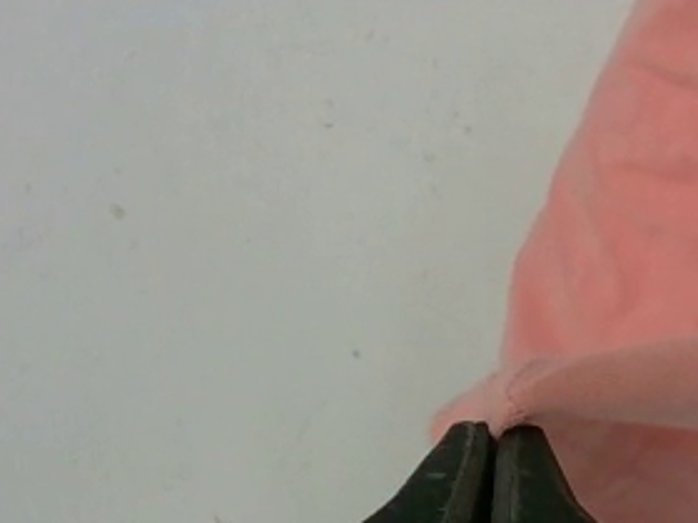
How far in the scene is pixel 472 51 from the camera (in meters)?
0.32

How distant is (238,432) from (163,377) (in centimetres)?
4.5

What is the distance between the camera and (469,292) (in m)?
0.34

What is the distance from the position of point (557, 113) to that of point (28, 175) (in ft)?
0.86

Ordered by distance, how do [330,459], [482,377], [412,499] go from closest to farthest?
[412,499] < [482,377] < [330,459]

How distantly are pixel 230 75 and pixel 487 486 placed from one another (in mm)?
293

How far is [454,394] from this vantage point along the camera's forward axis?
1.142 ft

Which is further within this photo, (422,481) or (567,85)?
(567,85)

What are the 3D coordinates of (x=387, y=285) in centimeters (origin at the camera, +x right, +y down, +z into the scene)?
(1.5, 0.9, 35.8)

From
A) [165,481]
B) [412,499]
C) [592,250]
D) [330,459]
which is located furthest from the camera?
[165,481]

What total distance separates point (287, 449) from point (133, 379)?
0.292ft

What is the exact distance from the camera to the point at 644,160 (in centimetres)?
26.8

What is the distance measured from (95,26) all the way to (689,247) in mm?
270

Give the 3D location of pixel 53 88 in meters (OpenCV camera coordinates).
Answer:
(-0.123, -0.073, 0.445)

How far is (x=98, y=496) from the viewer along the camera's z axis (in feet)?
1.60

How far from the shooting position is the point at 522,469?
113 millimetres

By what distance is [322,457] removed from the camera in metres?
0.39

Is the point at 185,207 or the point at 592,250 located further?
the point at 185,207

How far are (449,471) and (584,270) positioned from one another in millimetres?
176

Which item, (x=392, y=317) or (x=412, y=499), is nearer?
(x=412, y=499)

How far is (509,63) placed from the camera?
1.021ft

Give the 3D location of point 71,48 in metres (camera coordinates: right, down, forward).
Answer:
(-0.112, -0.087, 0.434)

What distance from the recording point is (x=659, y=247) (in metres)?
0.26
